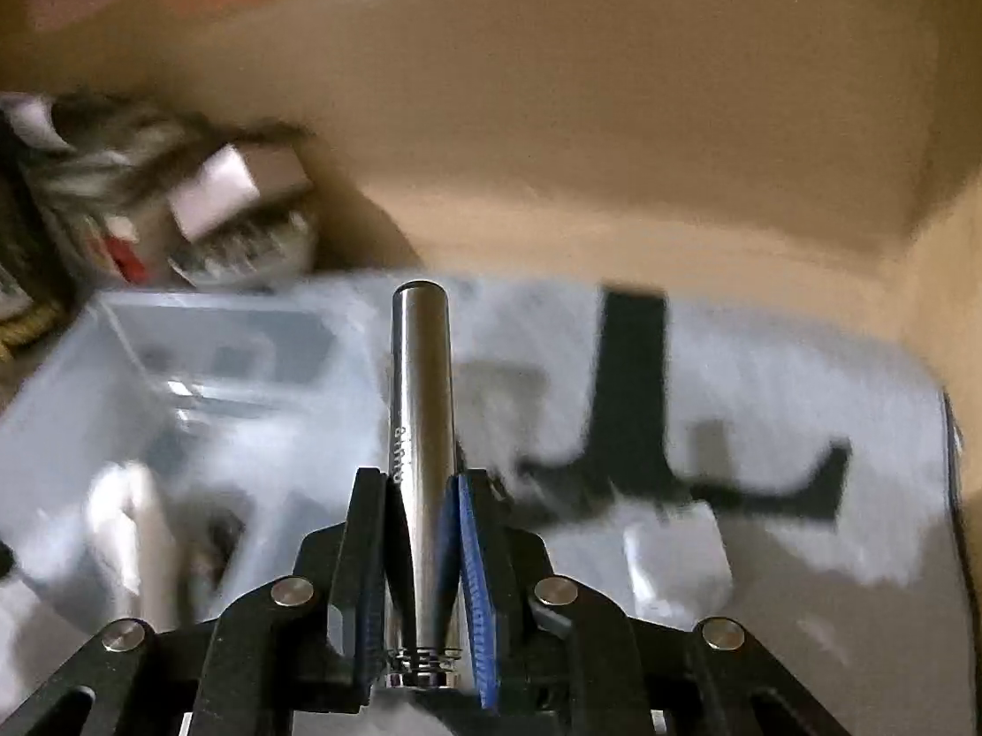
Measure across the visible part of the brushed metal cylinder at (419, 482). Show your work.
Physical span ≈ 1.1 cm
Endpoints: (394, 483), (447, 482)
Span in pixels = √((447 − 394)² + (483 − 482)²) = 53 px
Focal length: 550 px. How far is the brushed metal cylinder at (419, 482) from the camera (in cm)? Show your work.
Depth = focal length × physical span ÷ span in pixels = 550 × 1.1 ÷ 53 = 11.4 cm
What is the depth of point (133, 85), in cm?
37.3
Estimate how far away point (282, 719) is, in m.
0.06
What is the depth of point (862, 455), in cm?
20.8
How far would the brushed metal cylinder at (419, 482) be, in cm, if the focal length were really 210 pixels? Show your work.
Depth = focal length × physical span ÷ span in pixels = 210 × 1.1 ÷ 53 = 4.4 cm
